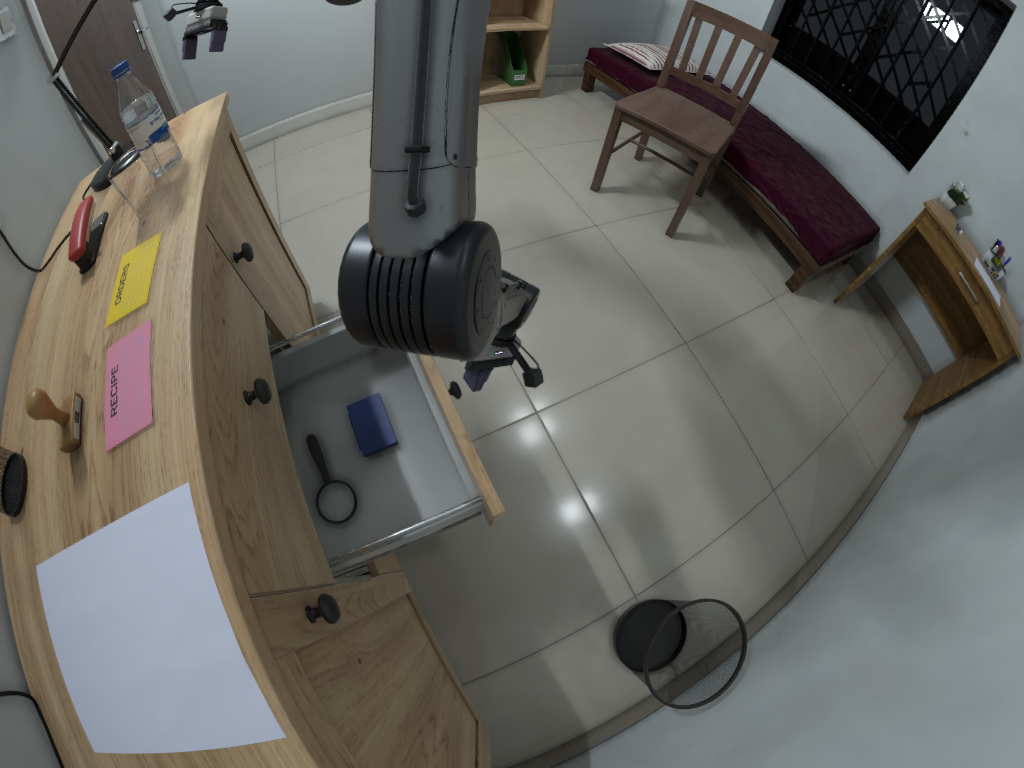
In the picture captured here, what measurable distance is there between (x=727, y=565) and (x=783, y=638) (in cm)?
30.7

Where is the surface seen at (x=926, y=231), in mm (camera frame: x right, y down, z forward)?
(1700, -626, 872)

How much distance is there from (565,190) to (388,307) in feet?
5.22

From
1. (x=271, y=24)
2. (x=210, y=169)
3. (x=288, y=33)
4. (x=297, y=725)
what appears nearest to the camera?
(x=297, y=725)

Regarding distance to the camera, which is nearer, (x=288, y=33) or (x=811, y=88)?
(x=288, y=33)

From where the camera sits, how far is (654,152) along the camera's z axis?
4.795ft

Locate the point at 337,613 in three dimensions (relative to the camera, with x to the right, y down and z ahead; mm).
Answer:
(-177, 233, 325)

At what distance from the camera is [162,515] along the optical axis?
0.22 m

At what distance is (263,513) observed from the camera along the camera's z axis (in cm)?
33.6

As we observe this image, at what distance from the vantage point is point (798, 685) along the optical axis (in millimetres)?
493

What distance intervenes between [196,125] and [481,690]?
1.44 metres

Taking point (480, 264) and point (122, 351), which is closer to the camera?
point (480, 264)

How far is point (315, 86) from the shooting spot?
1.56 meters

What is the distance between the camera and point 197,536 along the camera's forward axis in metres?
0.22

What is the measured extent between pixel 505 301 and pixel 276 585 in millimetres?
378

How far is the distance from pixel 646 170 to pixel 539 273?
3.201 feet

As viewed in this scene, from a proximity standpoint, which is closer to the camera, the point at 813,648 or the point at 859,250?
the point at 813,648

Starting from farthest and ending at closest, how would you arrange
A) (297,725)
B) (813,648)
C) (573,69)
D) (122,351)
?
(573,69)
(813,648)
(122,351)
(297,725)

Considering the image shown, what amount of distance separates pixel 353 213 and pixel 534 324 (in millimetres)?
907

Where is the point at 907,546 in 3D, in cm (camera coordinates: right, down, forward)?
(105.6, 43.4, 60.1)

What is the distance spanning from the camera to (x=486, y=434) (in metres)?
1.10

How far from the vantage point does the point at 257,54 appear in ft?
3.96

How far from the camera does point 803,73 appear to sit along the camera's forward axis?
135.3cm
